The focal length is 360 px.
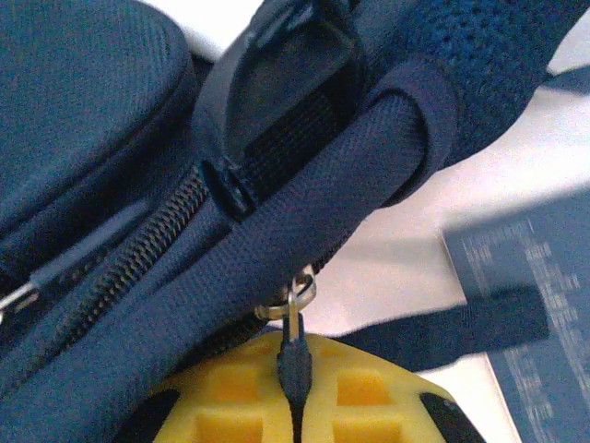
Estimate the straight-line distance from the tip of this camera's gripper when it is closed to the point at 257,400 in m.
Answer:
0.03

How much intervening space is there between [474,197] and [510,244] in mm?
30

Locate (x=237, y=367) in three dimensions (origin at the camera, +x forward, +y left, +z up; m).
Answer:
(0.072, 0.011, -0.029)

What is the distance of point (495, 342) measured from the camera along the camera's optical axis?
17.1cm

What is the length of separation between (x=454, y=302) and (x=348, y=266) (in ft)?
0.19

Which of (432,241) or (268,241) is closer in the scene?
(268,241)

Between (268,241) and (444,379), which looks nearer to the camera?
(268,241)

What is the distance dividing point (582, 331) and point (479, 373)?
0.165 feet

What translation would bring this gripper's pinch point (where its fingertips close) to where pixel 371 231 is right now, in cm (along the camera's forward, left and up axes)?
(11.1, -4.3, 2.8)

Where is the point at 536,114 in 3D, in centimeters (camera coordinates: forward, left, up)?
(18.3, -12.4, 5.4)

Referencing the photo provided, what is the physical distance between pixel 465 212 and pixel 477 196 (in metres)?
0.01

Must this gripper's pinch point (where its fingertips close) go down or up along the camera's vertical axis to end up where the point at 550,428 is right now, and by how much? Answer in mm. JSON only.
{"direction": "down", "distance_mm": 62}

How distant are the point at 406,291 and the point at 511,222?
0.06m

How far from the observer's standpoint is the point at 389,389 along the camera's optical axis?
6.5cm

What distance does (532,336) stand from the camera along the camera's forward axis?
16.9 cm

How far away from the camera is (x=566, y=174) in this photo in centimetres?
17.8

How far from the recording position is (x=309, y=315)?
21.3 cm

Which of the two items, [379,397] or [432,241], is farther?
[432,241]

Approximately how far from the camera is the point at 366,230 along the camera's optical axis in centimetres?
20.5

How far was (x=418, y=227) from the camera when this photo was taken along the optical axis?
198 millimetres

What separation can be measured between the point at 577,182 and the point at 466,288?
0.08 meters

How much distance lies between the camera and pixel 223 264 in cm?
6.0

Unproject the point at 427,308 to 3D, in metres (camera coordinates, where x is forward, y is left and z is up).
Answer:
(0.195, -0.072, -0.047)

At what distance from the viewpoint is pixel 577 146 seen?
177mm

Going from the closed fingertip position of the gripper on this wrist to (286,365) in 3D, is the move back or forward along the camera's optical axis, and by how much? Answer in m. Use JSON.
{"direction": "back", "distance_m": 0.028}
